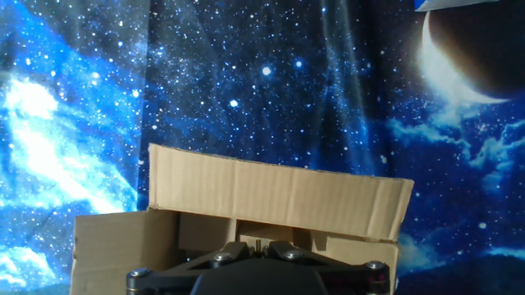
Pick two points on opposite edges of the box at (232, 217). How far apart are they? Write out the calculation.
True size ≈ 24.5 cm
Opposite edges: (75, 221), (404, 213)
Size in the image = sqrt((404 - 75)^2 + (221 - 213)^2) = 329 px
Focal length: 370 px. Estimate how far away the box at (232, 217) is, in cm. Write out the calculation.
Depth = focal length * true size / size in the image = 370 * 24.5 / 329 = 27.6 cm
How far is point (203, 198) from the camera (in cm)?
29.3
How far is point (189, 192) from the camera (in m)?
0.293
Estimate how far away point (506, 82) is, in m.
0.409
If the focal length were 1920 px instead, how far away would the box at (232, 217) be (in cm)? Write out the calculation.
Depth = focal length * true size / size in the image = 1920 * 24.5 / 329 = 143.0 cm
